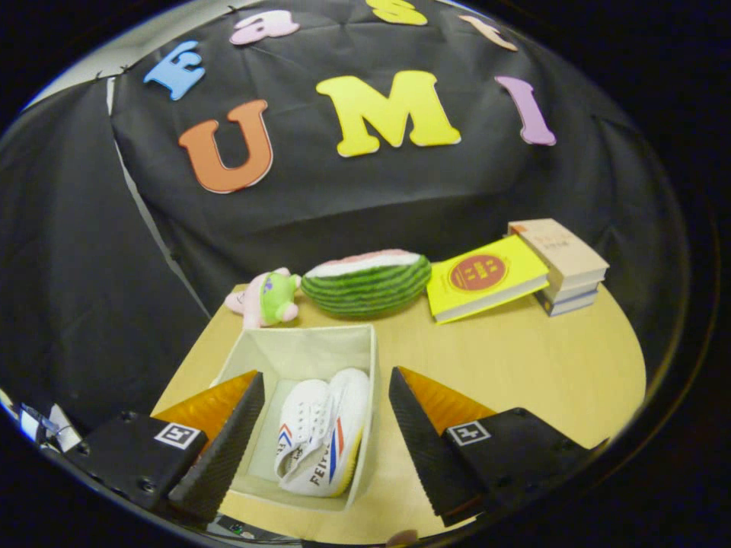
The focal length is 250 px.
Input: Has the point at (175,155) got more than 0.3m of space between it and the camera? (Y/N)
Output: Y
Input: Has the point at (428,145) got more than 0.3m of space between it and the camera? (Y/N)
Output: Y
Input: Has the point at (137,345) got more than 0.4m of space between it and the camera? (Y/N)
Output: Y
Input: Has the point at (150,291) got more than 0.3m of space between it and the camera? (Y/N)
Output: Y
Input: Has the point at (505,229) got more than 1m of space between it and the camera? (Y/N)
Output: N
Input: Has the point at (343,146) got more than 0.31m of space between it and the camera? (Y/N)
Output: Y
